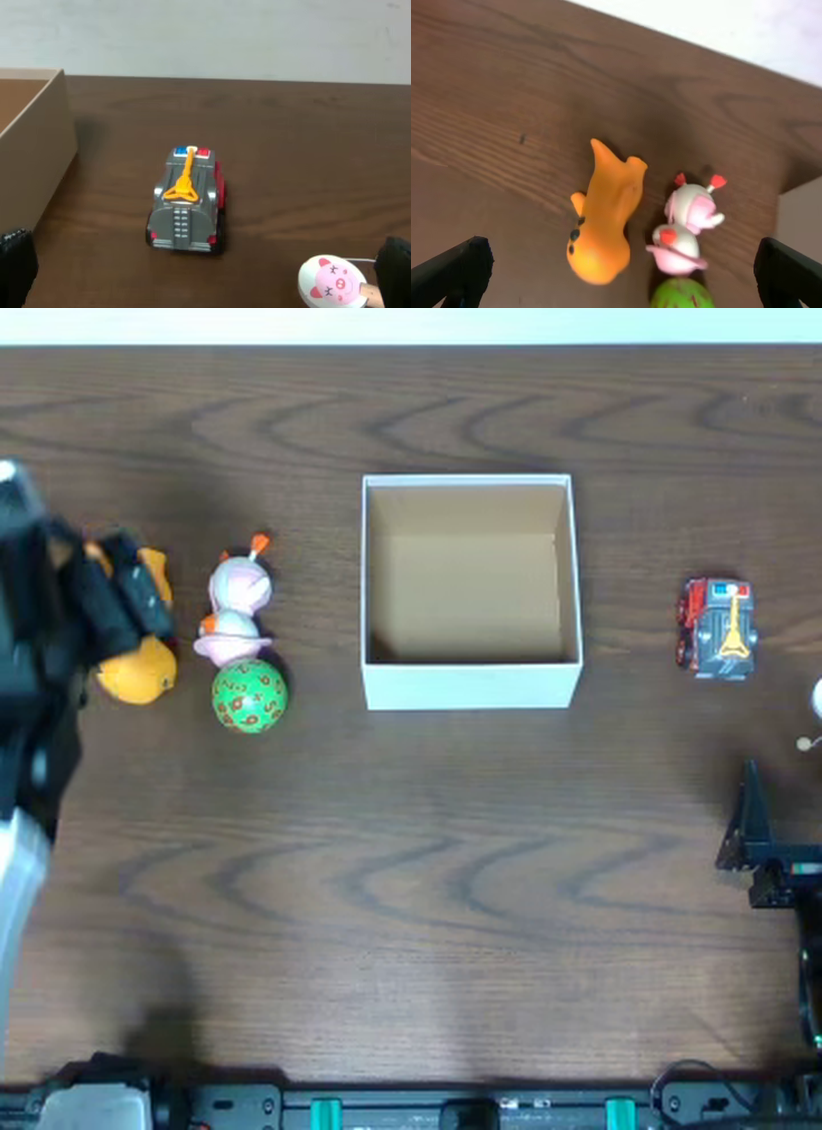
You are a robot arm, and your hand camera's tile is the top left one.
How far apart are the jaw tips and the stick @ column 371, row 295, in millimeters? 222 millimeters.
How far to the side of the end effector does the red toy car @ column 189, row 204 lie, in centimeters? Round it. Just about 1 centimeter left.
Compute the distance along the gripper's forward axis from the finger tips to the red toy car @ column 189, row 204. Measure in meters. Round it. It's 0.15 meters.
